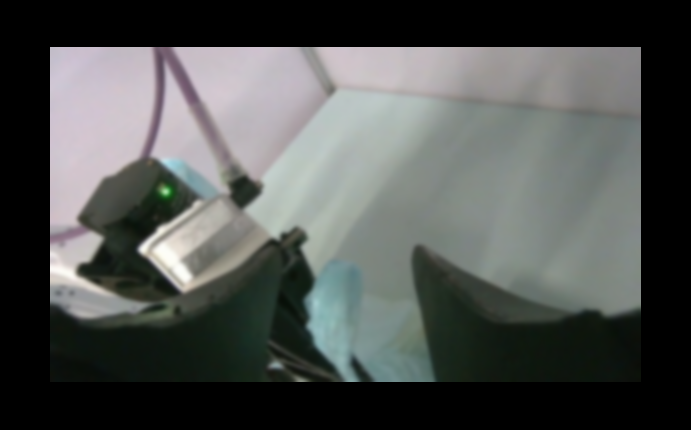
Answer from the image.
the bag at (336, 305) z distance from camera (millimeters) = 175
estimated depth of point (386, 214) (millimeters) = 639
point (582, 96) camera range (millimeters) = 557
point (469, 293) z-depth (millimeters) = 86
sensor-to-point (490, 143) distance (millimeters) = 626
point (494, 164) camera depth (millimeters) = 594
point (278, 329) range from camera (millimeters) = 183
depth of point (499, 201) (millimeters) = 548
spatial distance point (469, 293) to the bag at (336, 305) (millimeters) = 103
